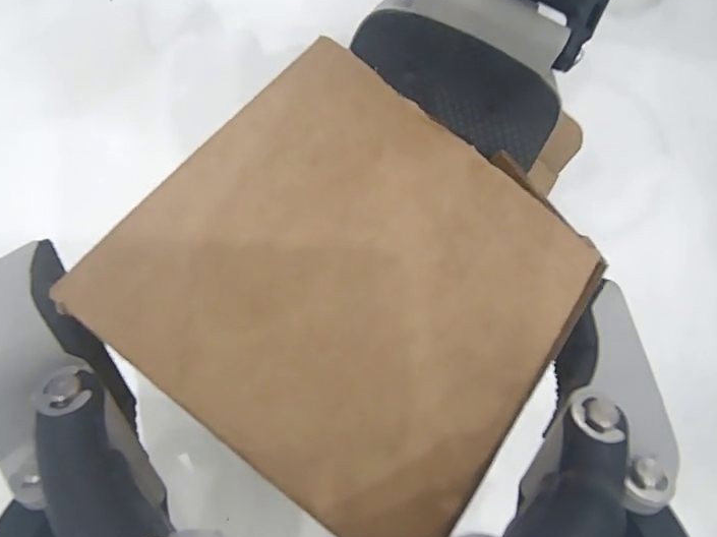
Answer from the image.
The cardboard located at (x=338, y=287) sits 9.7 cm from the camera.
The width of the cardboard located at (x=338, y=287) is 8.2 cm.
